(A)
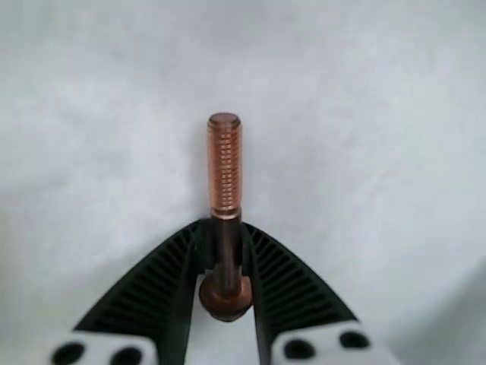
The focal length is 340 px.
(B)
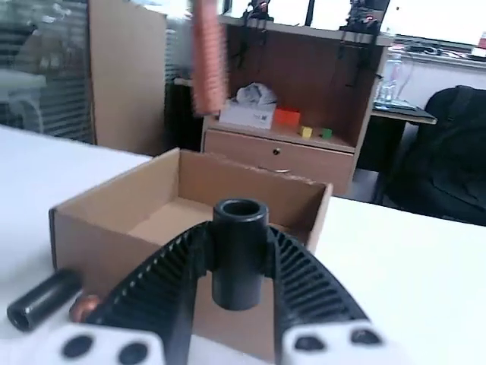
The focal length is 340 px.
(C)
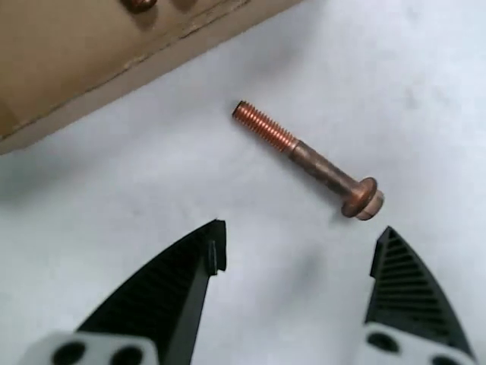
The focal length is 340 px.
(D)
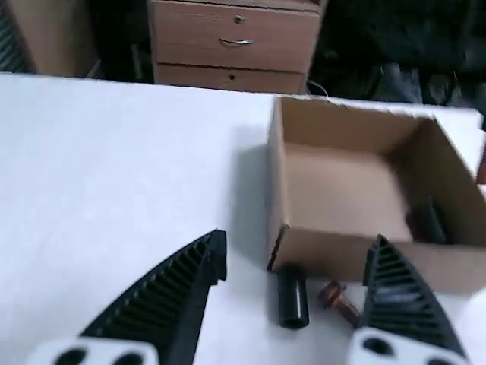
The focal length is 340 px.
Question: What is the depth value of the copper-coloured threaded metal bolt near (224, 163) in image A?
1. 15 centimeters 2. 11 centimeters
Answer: 2.

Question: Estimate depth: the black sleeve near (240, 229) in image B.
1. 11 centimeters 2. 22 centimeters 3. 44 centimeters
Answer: 1.

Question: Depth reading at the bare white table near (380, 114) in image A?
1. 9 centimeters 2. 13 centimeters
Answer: 2.

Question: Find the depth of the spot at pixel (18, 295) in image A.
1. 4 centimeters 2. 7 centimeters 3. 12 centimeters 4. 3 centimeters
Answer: 3.

